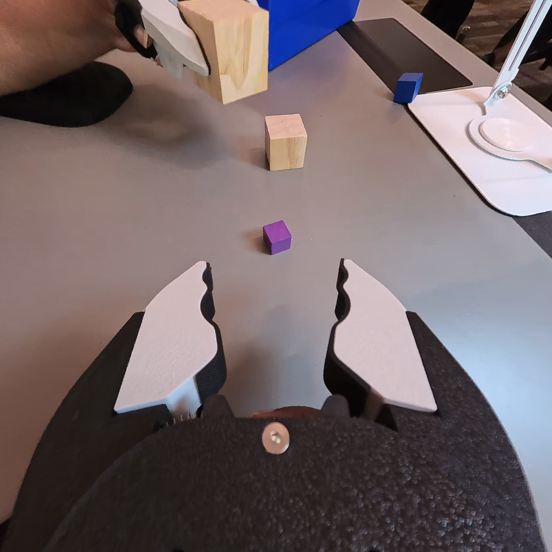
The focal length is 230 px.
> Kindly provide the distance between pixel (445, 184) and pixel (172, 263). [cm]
30.7 centimeters
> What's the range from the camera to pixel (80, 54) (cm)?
26.6 centimeters
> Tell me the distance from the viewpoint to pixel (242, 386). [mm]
170 millimeters
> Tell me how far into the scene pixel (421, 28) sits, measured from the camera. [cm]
44.3 centimeters
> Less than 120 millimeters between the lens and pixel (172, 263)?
no
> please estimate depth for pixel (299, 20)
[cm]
34.2 centimeters
